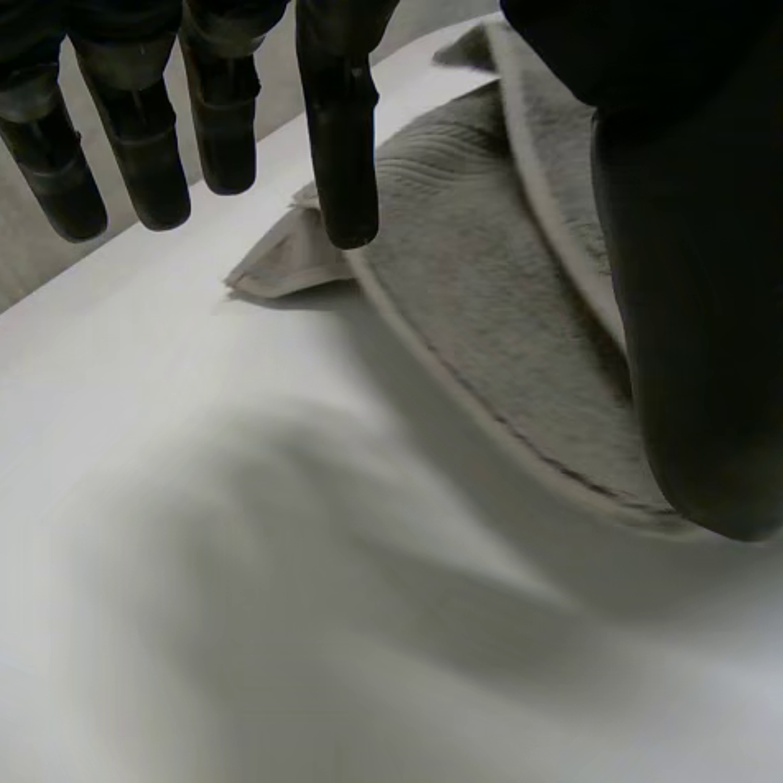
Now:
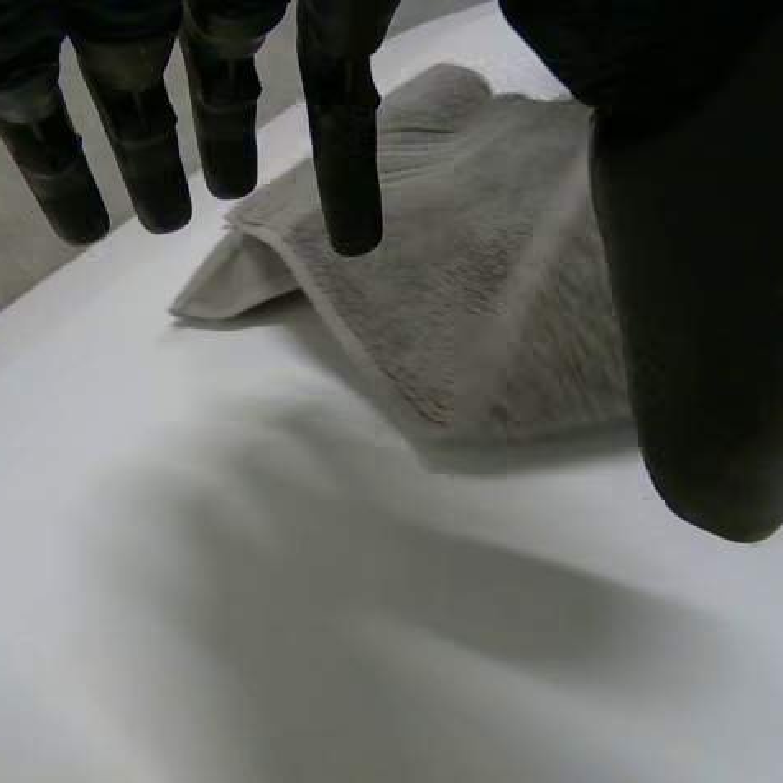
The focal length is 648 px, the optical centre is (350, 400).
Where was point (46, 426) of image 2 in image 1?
[98, 399]
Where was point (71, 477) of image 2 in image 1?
[128, 446]
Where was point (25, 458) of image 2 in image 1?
[79, 427]
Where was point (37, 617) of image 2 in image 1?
[107, 571]
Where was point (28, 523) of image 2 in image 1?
[89, 487]
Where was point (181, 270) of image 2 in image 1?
[222, 255]
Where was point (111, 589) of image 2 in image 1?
[179, 547]
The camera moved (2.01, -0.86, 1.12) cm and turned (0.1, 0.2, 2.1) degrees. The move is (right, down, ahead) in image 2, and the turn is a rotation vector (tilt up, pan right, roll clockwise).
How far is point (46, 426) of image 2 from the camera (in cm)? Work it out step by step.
Same point in image 1: (98, 399)
Lens distortion: small
With the camera's turn undone = (98, 399) rotated by (-0.1, -0.2, -2.1) degrees = (96, 409)
Parallax in x = 96 - 46 = 50 px
Pixels from centre = 96 - 350 = -254 px
Depth = (focal length * move right - pixels from centre * move ahead) / parallax = (648 * 2.01 - (-254) * 1.12) / 50 = (1302.48 - (-284.48)) / 50 = 1586.96 / 50 = 31.7 cm
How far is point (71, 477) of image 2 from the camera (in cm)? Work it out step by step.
Same point in image 1: (128, 446)
Lens distortion: small
With the camera's turn undone = (128, 446) rotated by (-0.1, -0.2, -2.1) degrees = (127, 455)
Parallax in x = 127 - 71 = 56 px
Pixels from centre = 127 - 350 = -223 px
Depth = (focal length * move right - pixels from centre * move ahead) / parallax = (648 * 2.01 - (-223) * 1.12) / 56 = (1302.48 - (-249.76)) / 56 = 1552.24 / 56 = 27.7 cm
